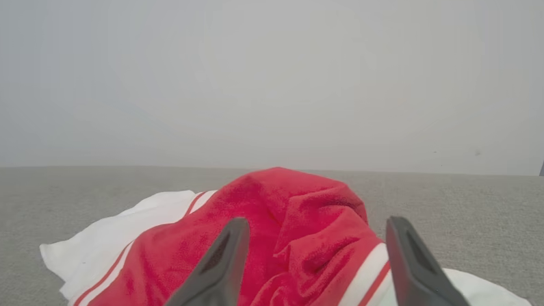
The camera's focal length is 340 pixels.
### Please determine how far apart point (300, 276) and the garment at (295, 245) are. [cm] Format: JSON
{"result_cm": 2.0}

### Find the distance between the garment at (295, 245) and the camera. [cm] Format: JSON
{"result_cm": 20.1}

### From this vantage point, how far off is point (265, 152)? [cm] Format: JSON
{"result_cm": 59.0}

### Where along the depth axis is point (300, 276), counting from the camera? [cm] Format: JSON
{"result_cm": 18.7}

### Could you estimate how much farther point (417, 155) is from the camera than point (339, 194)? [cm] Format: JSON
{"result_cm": 29.7}

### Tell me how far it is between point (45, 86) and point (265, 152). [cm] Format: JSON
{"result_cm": 40.8}

